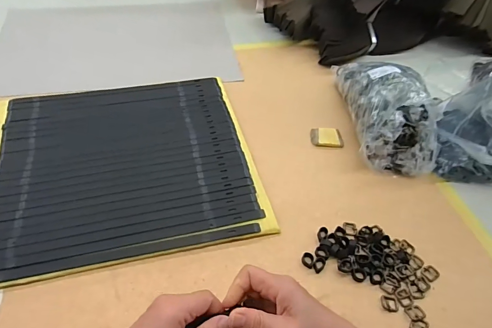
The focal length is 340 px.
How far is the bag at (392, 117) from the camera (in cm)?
62.2
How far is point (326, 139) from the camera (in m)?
0.627
